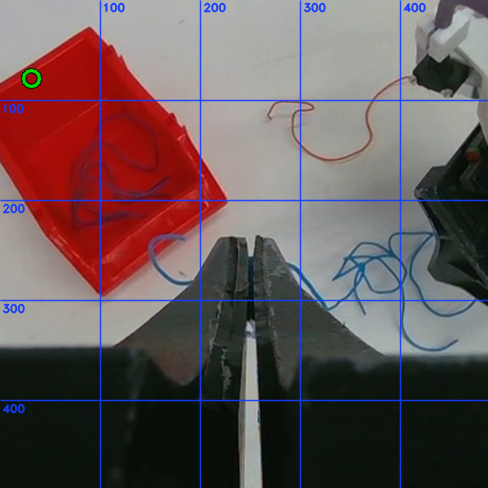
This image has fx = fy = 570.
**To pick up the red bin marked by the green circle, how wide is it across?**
12.1 centimeters

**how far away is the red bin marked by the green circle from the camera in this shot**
45.2 centimeters

